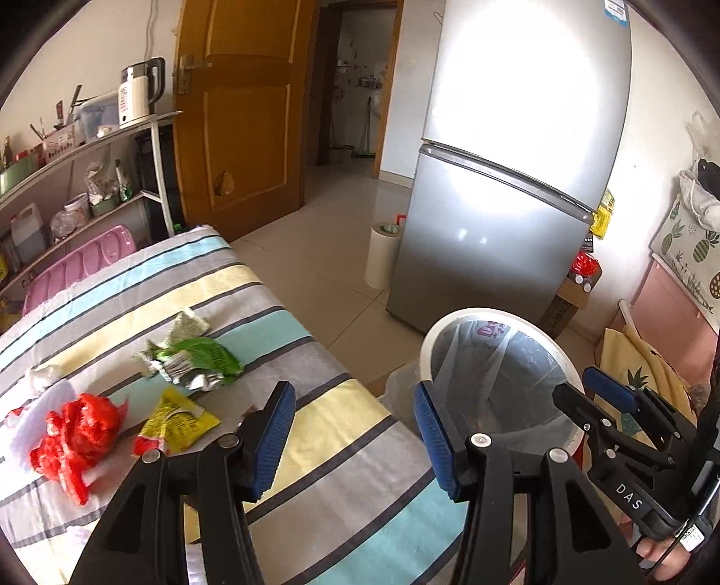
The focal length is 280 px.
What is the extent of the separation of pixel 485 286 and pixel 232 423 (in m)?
0.724

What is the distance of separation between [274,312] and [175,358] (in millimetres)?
120

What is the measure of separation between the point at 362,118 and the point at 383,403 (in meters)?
3.771

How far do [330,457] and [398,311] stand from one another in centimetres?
82.5

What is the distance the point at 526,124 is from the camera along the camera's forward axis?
42.4 cm

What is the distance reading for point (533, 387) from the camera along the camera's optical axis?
36.3cm

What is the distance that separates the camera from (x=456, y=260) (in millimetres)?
731

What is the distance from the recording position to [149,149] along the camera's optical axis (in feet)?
2.712

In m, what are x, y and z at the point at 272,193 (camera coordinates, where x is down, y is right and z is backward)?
(-0.687, -0.476, -1.410)

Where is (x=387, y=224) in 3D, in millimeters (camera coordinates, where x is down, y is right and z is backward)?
(-367, 122, -1074)

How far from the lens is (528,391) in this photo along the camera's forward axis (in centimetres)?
37.2

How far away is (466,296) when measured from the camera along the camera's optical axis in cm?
77.4

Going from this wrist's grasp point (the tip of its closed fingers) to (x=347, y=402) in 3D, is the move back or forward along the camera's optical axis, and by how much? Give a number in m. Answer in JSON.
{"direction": "forward", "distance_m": 0.074}

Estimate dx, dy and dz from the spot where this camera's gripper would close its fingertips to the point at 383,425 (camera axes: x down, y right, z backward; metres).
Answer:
(0.047, 0.020, -0.063)

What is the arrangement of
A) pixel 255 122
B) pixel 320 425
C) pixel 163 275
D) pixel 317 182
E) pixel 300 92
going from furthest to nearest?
pixel 317 182 → pixel 300 92 → pixel 255 122 → pixel 163 275 → pixel 320 425

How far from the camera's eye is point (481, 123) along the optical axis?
1.593 feet

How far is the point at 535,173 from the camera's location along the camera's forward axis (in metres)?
0.482

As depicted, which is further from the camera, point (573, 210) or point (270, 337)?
point (573, 210)

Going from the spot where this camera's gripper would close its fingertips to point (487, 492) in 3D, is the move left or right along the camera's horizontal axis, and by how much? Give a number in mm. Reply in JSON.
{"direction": "right", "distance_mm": 33}

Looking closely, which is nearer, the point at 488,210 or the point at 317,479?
the point at 317,479

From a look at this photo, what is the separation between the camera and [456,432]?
0.265 ft

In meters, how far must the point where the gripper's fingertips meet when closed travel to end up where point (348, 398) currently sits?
0.083

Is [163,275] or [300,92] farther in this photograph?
[300,92]

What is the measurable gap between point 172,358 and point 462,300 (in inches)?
30.58

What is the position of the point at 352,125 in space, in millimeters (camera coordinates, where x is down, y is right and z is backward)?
(-2399, -62, -2903)

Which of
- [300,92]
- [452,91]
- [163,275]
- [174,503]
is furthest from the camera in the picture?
[300,92]

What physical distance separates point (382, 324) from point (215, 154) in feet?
3.450
